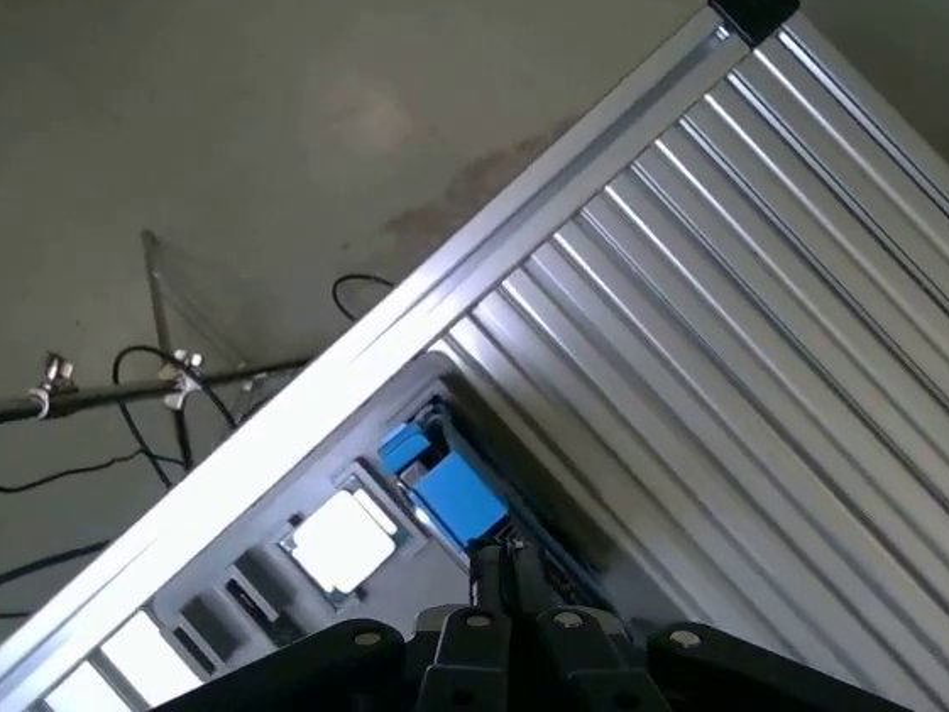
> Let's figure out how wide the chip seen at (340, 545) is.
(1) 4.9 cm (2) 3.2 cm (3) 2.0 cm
1
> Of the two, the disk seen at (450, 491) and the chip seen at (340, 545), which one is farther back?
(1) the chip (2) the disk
1
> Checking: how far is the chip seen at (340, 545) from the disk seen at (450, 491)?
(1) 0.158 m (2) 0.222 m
1
